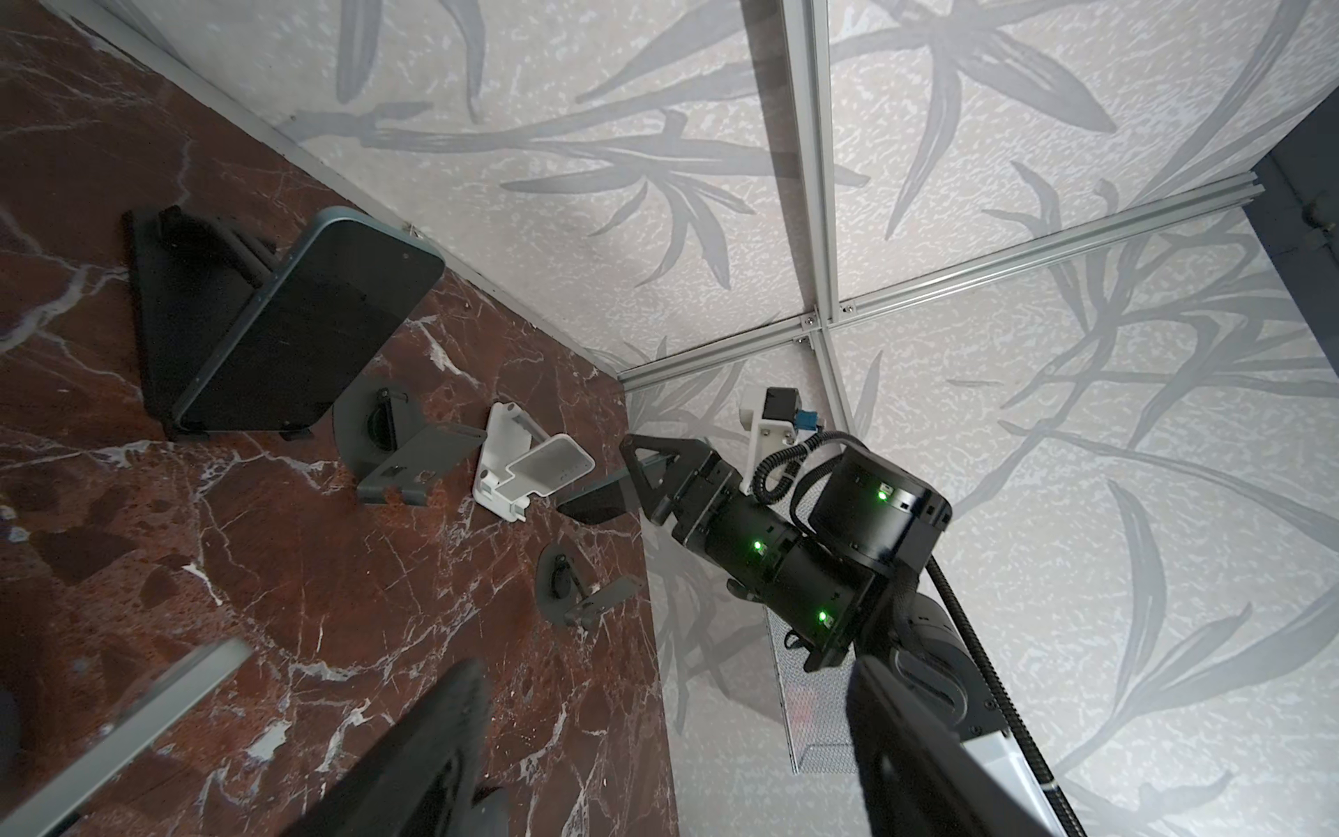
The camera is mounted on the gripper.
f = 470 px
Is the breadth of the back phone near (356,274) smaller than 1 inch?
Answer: No
